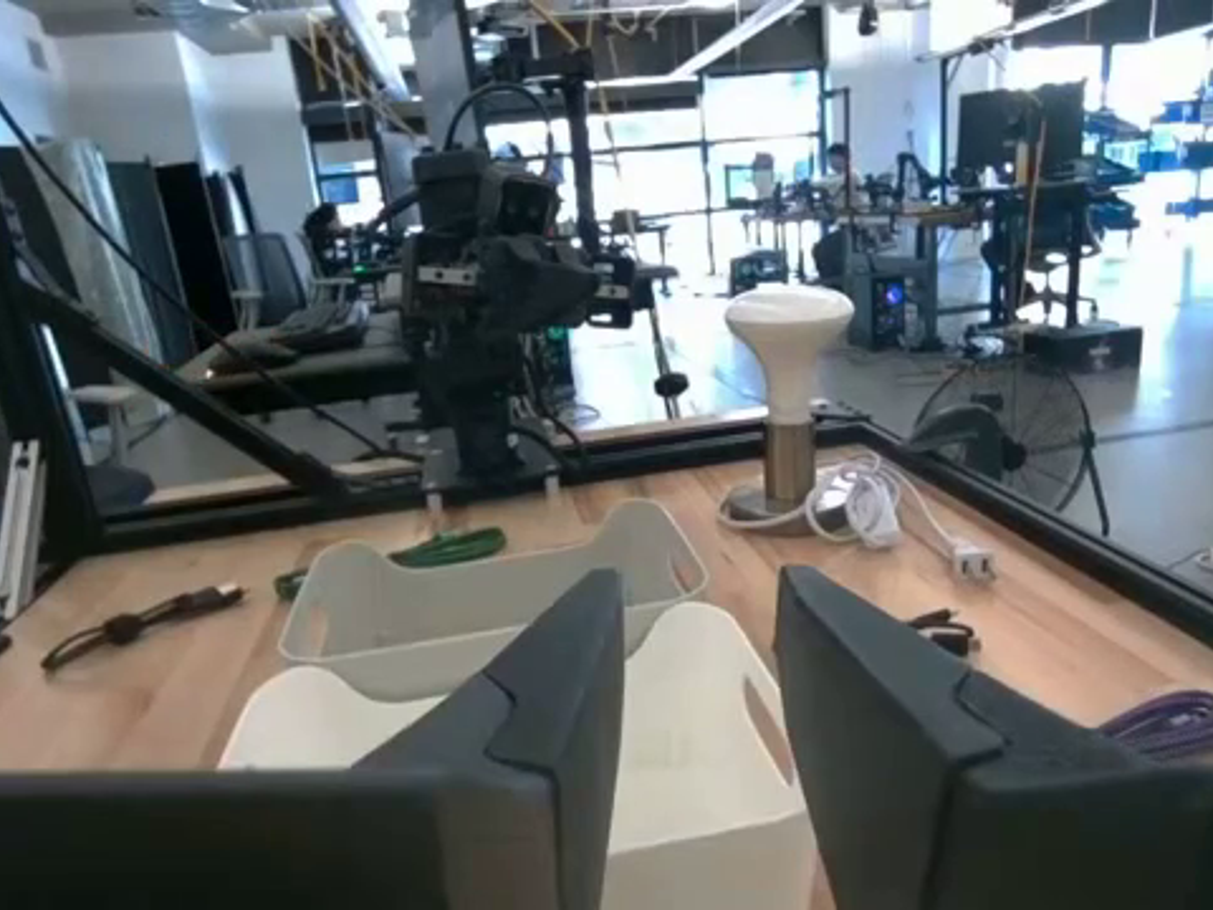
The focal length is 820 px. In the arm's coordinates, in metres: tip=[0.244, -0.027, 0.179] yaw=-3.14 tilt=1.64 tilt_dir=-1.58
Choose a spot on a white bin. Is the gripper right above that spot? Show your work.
White bin: pixel (731, 832)
Where the gripper would land: below the image
Offset right in the image: about 0.010 m
Offset up in the image: about 0.092 m
Image right, in the arm's axes = (cos(yaw), sin(yaw)) = (cos(-3.14), sin(-3.14)) = (-1.000, -0.002)
Image up, in the arm's axes = (-sin(yaw), cos(yaw)) = (0.002, -1.000)
Move = offset right * image right + offset up * image up = 0.010 * (-1.000, -0.002) + 0.092 * (0.002, -1.000) = (-0.010, -0.092) m
Goal = tip + move = (0.244, -0.027) + (-0.010, -0.092) = (0.234, -0.119) m
Distance to move = sqrt((-0.010)^2 + (-0.092)^2) = 0.093 m
Lined up (within 0.02 m)? 0.093 >= 0.02, so no
